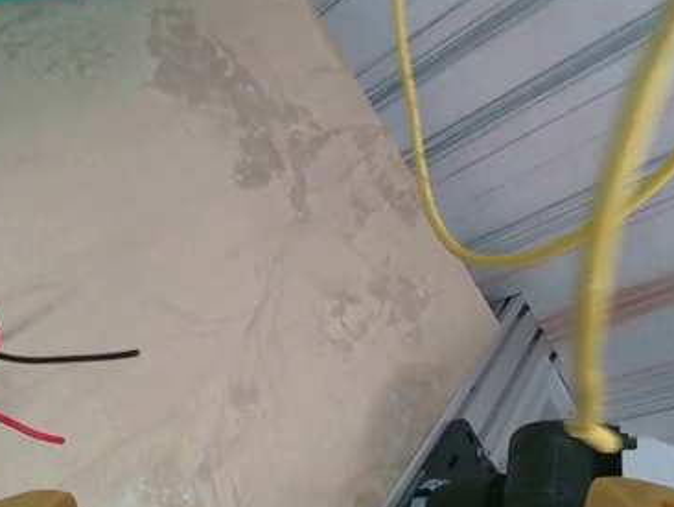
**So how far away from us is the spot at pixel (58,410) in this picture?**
Maybe 34.6 centimeters.

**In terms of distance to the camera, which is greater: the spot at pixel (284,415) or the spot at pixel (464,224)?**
The spot at pixel (464,224).

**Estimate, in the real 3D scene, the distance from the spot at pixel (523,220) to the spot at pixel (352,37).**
About 25.4 centimeters, straight-line.

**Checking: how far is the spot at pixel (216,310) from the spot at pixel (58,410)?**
Straight line: 12.2 centimeters.

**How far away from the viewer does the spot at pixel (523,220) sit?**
Looks like 72.3 centimeters.

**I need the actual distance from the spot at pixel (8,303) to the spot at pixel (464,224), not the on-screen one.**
The distance is about 50.5 centimeters.

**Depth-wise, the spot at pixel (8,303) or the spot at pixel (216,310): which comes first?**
The spot at pixel (8,303) is closer.

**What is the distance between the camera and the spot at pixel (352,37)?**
The depth is 73.3 centimeters.

